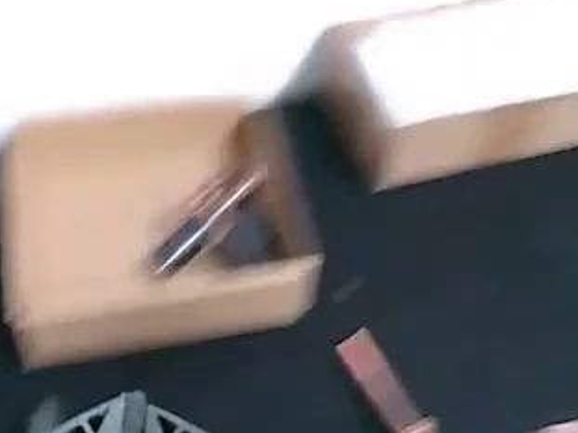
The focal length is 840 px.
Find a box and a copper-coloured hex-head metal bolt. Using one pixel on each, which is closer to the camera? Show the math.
Box: pixel (93, 186), depth: about 53.0 cm
Copper-coloured hex-head metal bolt: pixel (413, 432), depth: about 42.4 cm
Comparison: 42.4 < 53.0
Closer: copper-coloured hex-head metal bolt
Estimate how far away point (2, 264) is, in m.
0.490
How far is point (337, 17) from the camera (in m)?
0.561
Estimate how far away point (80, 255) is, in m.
0.499
